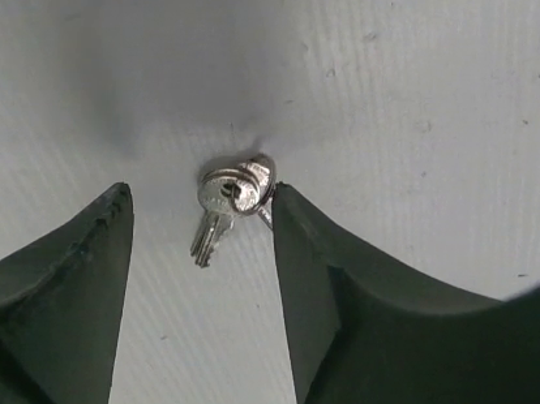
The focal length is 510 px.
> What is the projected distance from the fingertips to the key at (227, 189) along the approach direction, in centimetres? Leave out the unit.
0.9
